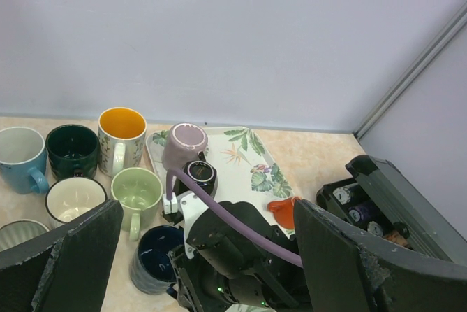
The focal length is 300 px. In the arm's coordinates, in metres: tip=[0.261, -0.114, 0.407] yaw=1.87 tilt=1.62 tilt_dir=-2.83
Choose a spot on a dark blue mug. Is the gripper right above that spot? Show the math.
Dark blue mug: at (153, 278)
Going straight down, the gripper lands: below the image
Offset right in the image: about 0.009 m
Offset up in the image: about 0.097 m
Image right, in the arm's axes = (cos(yaw), sin(yaw)) = (cos(1.87), sin(1.87)) = (-0.295, 0.956)
Image up, in the arm's axes = (-sin(yaw), cos(yaw)) = (-0.956, -0.295)
Move = offset right * image right + offset up * image up = 0.009 * (-0.295, 0.956) + 0.097 * (-0.956, -0.295) = (-0.095, -0.020) m
Target = tip + move = (0.261, -0.114) + (-0.095, -0.020) = (0.166, -0.134) m
Distance to move = sqrt((-0.095)^2 + (-0.020)^2) = 0.097 m
Lined up (within 0.02 m)? 0.097 >= 0.02, so no
